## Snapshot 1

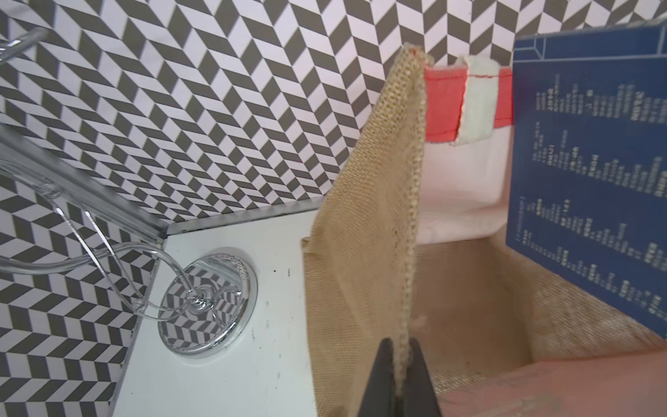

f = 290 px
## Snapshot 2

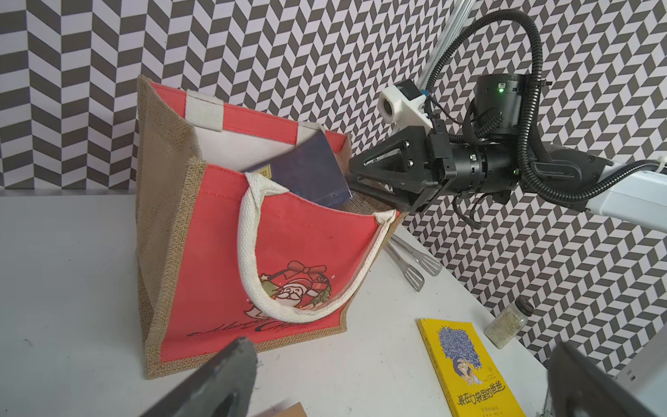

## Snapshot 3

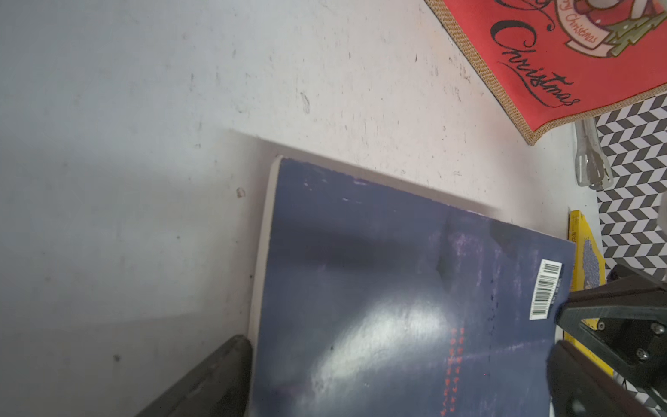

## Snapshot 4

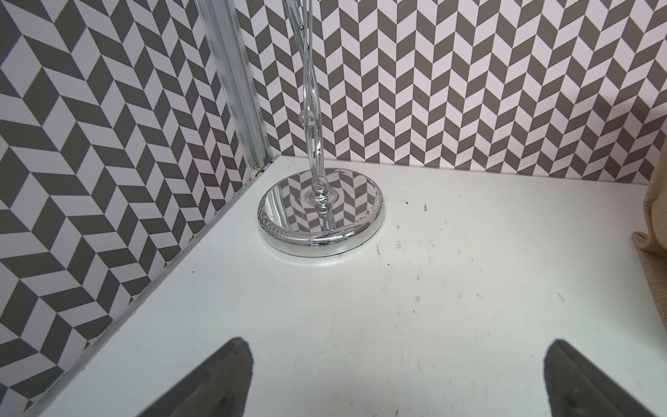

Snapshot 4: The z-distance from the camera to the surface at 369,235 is 35.2 centimetres.
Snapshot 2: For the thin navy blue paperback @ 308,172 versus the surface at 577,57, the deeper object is the surface at 577,57.
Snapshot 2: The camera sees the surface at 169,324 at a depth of 31.1 centimetres.
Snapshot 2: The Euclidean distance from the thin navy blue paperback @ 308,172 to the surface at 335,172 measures 4.6 centimetres.
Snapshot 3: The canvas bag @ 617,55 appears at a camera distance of 20.0 centimetres.
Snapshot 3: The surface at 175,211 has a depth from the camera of 10.3 centimetres.
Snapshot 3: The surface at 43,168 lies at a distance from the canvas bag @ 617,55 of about 33.7 centimetres.
